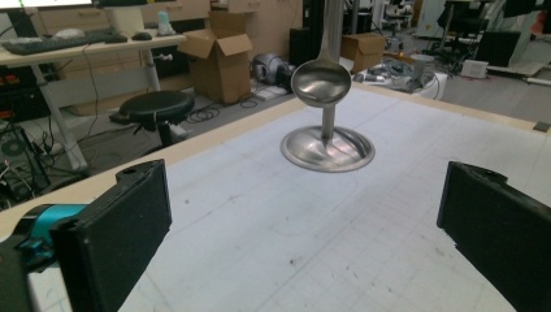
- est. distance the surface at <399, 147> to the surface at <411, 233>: 19.3 cm
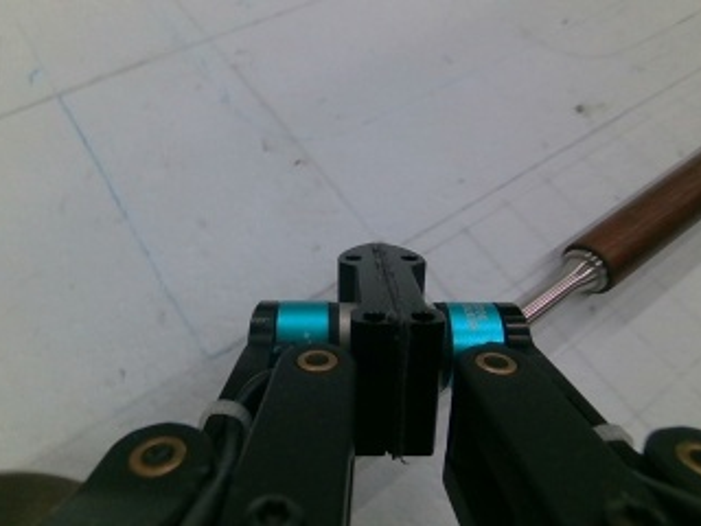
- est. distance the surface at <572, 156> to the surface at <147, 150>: 15.5 cm
